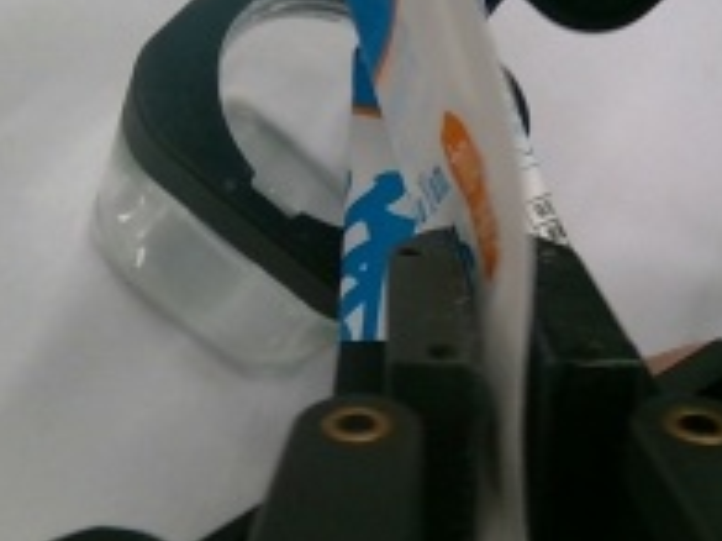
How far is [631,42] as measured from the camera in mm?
332

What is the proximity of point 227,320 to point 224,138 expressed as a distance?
6.9 centimetres

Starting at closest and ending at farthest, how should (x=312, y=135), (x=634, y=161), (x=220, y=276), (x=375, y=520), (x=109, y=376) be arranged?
1. (x=375, y=520)
2. (x=220, y=276)
3. (x=109, y=376)
4. (x=312, y=135)
5. (x=634, y=161)

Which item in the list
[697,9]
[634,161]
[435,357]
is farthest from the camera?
[697,9]

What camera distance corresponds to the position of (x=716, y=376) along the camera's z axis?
13.5 centimetres

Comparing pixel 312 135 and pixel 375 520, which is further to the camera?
pixel 312 135

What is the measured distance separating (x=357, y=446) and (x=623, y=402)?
2.8 centimetres

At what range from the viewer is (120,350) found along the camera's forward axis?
21.4 cm

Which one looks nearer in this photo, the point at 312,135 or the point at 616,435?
the point at 616,435

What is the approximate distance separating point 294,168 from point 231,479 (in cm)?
9.4

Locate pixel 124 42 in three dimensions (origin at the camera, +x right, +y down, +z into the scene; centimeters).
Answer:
(-6.9, -6.7, 24.1)

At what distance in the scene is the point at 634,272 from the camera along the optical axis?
0.294 m

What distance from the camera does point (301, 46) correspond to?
26.4 cm

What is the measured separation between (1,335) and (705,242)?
253 millimetres

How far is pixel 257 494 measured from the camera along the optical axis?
0.708 ft

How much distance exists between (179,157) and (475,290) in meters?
0.072

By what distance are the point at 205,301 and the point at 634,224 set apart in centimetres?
17.5

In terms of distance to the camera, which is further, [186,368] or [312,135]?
[312,135]

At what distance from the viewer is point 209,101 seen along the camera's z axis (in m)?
0.155

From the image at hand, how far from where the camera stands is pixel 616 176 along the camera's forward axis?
0.306 metres

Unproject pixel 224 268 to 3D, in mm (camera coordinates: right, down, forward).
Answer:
(-30, 0, 180)

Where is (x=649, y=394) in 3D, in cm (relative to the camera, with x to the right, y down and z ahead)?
(2.9, 1.2, 7.8)

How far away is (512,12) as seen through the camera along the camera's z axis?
0.310 meters
